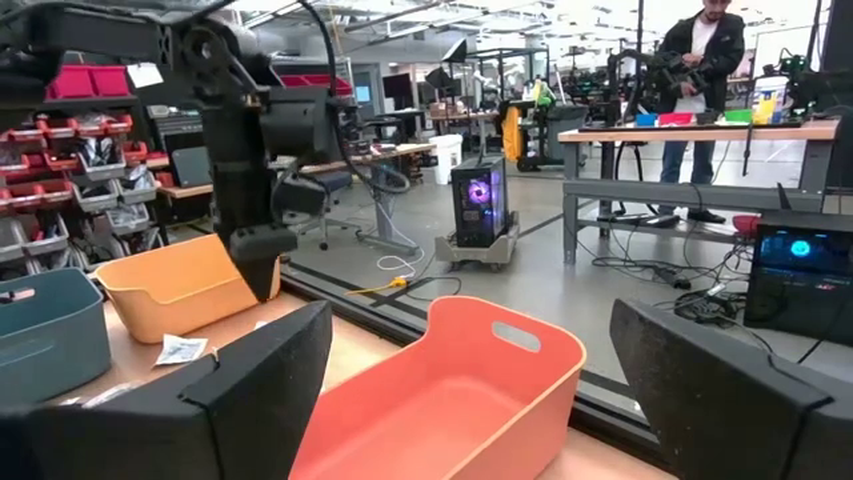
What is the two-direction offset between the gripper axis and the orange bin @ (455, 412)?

Right by 0.011 m, down by 0.195 m.

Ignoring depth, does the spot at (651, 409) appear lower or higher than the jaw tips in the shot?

Lower.

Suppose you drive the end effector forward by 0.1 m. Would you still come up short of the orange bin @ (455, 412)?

Yep.

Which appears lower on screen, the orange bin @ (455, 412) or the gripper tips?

The orange bin @ (455, 412).

